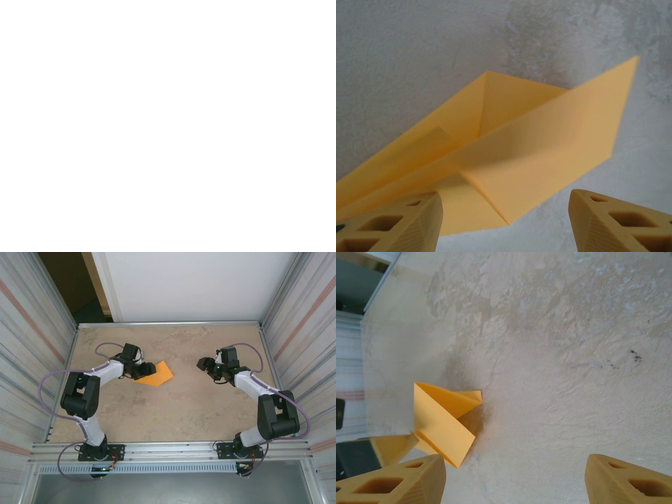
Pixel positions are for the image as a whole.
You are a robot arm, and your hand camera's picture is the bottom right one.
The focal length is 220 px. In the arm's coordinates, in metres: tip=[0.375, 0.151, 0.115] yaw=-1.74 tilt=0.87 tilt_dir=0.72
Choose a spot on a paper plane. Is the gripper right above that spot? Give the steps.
Paper plane: at (441, 420)
Going straight down, the gripper lands at: (607, 432)
Error right in the image ≈ -0.188 m
Error up in the image ≈ -0.003 m
Image right, in the arm's axes = (cos(yaw), sin(yaw)) = (cos(-1.74), sin(-1.74)) = (-0.168, -0.986)
Image up, in the arm's axes = (-sin(yaw), cos(yaw)) = (0.986, -0.168)
Move = error right × image right + error up × image up = -0.188 × (-0.168, -0.986) + (-0.003) × (0.986, -0.168) = (0.029, 0.186) m
Goal = tip + move = (0.375, 0.151) + (0.029, 0.186) = (0.404, 0.337) m
Distance to move = √(0.029² + 0.186²) = 0.188 m
Lined up (within 0.02 m)? 0.188 ≥ 0.02, so no
